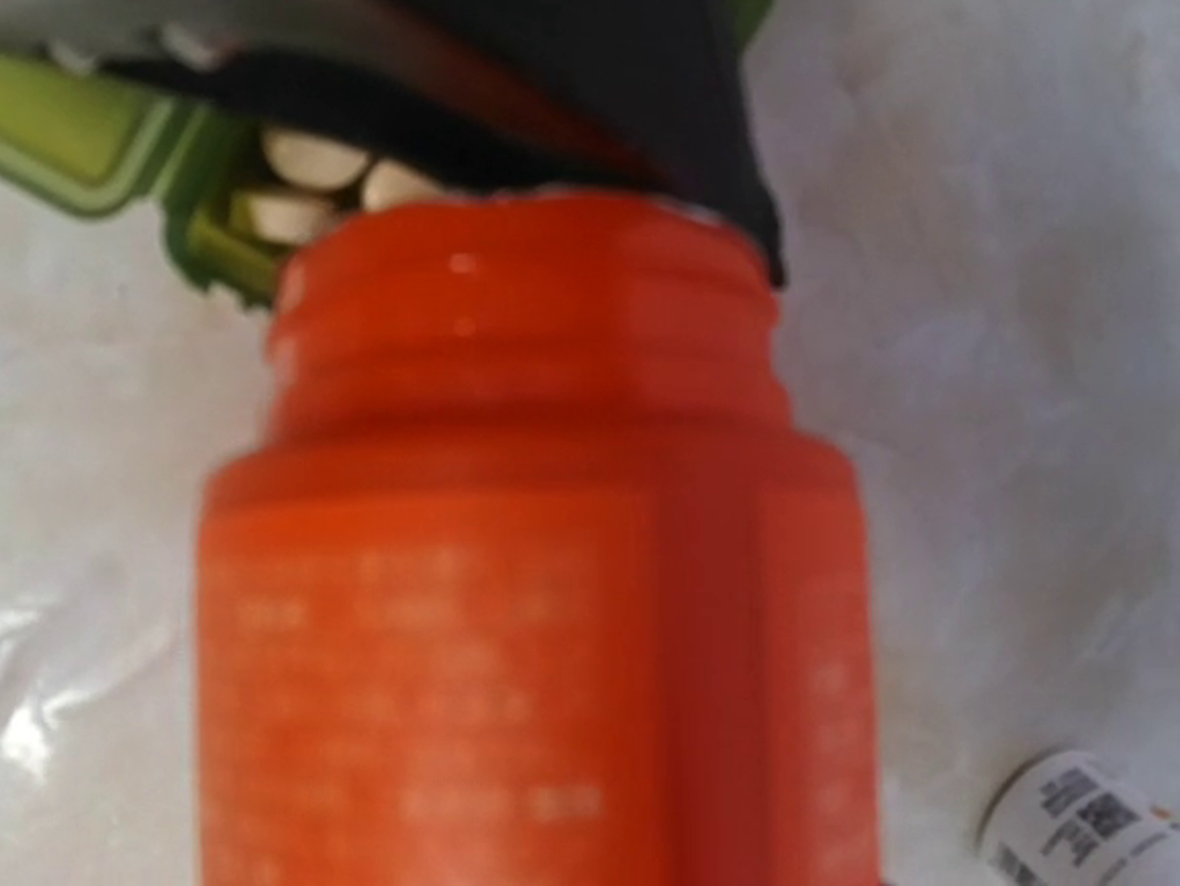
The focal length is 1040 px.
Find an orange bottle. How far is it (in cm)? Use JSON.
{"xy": [533, 580], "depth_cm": 5.5}
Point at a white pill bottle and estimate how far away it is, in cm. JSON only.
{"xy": [1064, 823], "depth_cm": 17.2}
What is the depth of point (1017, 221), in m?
0.147
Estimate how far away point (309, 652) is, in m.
0.058
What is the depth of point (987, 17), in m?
0.135
